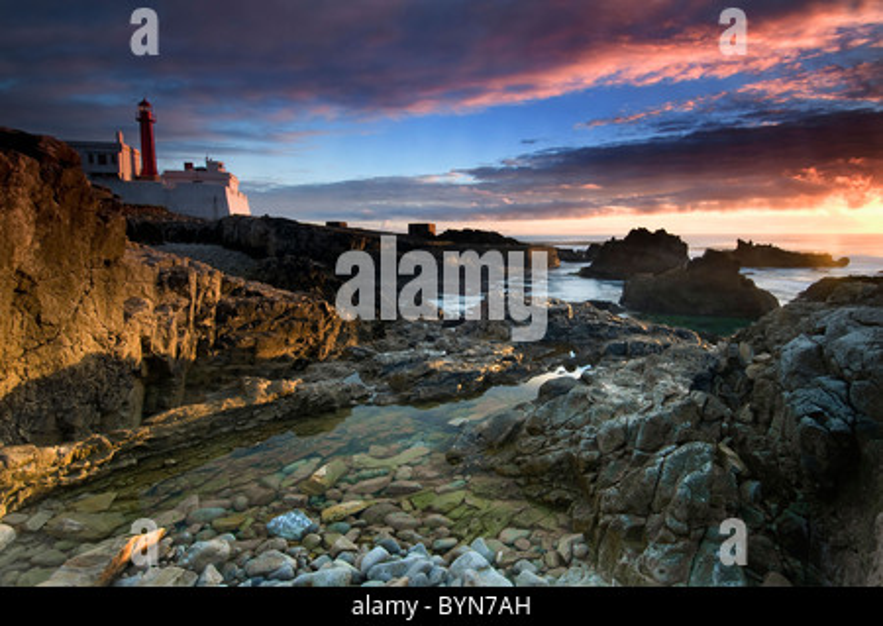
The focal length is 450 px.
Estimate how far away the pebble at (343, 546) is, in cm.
525.8
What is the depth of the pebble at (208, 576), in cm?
466.4
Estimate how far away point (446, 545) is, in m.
5.402
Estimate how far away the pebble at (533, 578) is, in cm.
453.1
